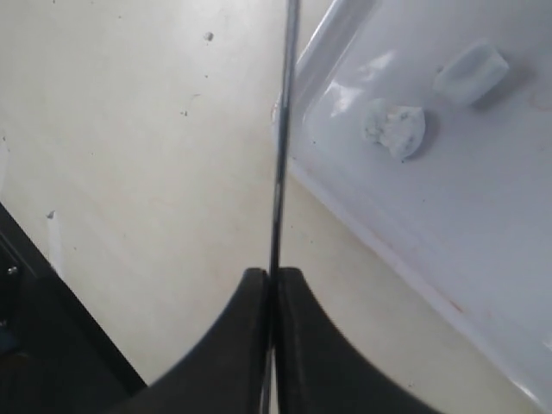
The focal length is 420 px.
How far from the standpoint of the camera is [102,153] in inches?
13.55

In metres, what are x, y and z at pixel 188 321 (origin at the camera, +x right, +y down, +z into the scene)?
(-0.063, 0.097, 0.312)

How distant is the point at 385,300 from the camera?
0.223m

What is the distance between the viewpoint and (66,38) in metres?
0.350

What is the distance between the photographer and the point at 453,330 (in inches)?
8.06

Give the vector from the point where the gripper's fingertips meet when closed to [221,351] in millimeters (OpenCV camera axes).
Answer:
(-9, -3, -43)

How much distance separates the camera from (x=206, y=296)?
29.9cm

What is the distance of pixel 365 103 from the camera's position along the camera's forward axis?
21.3 centimetres

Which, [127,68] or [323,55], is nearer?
[323,55]

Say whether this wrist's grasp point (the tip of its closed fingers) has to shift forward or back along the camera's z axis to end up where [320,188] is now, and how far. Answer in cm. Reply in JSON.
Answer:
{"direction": "forward", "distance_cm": 10.9}

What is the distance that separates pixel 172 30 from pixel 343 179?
0.156 metres

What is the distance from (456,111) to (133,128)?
226mm

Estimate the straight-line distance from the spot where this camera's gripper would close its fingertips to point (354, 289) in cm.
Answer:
12.2

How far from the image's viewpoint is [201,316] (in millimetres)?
304

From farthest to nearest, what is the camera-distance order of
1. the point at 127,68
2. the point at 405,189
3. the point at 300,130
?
the point at 127,68, the point at 300,130, the point at 405,189

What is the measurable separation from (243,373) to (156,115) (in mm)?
260

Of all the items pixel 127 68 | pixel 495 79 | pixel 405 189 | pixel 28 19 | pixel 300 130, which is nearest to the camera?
pixel 495 79

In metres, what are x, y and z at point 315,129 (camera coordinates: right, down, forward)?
(0.022, -0.032, 0.230)

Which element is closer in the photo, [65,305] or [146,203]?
[146,203]

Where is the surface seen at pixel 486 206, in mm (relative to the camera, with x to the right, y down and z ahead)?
(93, 8, 188)

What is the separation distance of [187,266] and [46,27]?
24.1cm

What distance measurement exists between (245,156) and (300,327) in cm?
18.5

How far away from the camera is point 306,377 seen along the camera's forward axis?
0.068 meters

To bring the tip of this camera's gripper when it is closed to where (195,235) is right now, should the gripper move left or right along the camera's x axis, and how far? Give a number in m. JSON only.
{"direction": "left", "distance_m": 0.055}

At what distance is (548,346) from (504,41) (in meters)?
0.129

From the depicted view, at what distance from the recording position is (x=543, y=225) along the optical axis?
17.7 cm
